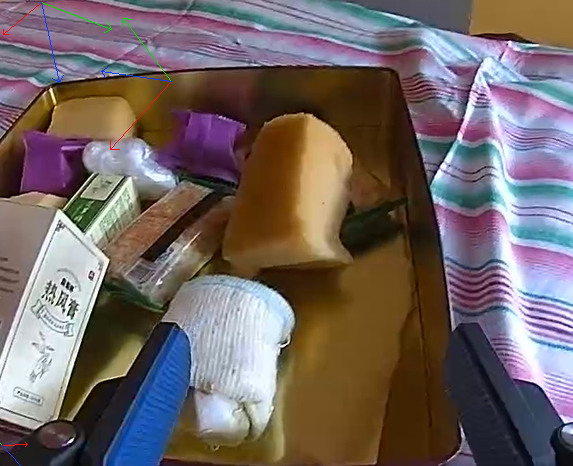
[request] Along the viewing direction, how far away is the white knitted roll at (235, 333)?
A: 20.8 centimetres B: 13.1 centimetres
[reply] A
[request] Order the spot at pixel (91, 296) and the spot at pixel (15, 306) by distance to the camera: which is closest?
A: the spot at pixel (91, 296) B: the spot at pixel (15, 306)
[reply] B
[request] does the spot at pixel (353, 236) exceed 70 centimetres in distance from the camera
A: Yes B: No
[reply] B
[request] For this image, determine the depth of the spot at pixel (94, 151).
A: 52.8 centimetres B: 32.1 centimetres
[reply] B
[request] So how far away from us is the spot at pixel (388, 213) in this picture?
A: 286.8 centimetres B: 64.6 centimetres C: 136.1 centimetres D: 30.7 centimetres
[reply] D
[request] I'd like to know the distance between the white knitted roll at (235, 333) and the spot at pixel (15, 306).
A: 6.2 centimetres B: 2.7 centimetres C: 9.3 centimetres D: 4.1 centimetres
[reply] C
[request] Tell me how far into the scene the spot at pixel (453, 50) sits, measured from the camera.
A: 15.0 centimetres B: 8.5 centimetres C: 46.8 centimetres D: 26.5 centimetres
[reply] C
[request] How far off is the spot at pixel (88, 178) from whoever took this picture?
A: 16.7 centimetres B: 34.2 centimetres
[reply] B
